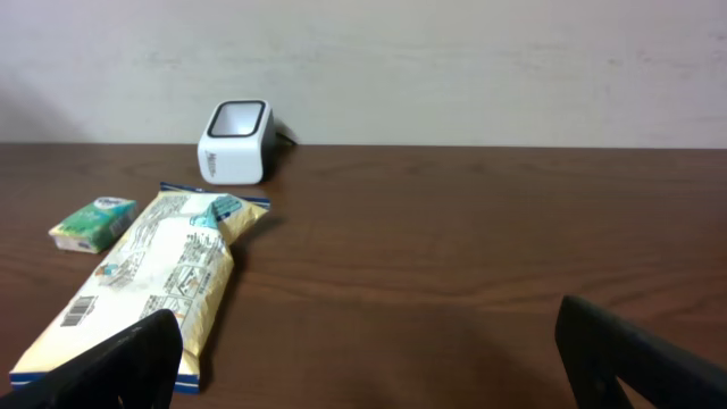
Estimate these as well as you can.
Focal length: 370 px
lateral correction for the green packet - Left.
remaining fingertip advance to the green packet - 258 millimeters.
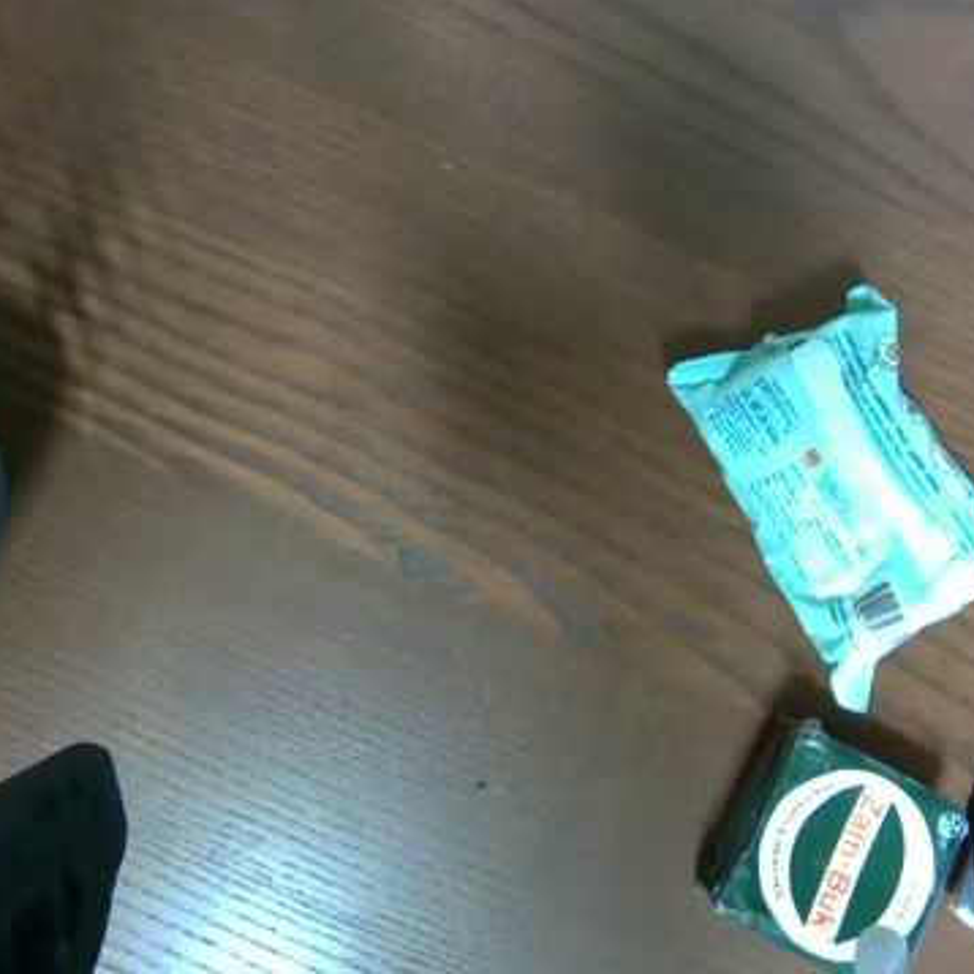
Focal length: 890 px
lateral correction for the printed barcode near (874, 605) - Right.
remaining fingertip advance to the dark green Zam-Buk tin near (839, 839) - 123 millimeters.
